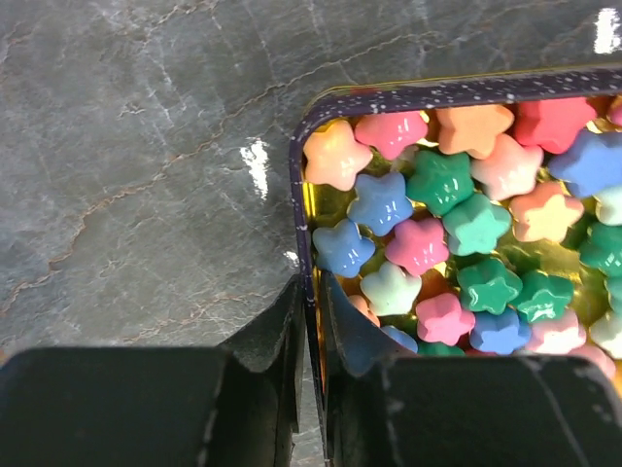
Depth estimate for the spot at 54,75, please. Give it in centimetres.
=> 13.3 centimetres.
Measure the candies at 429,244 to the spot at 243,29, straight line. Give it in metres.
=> 0.098 metres.
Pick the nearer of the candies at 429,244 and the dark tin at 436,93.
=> The dark tin.
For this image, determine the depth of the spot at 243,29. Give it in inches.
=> 5.0 inches.
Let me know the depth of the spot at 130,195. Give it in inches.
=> 6.0 inches.
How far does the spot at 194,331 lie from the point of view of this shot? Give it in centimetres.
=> 18.1 centimetres.
